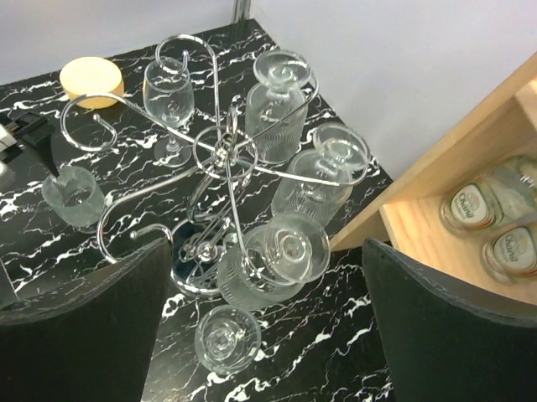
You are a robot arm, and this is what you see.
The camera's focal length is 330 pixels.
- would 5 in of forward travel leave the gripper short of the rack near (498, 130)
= yes
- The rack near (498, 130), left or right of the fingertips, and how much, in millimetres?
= right: 214
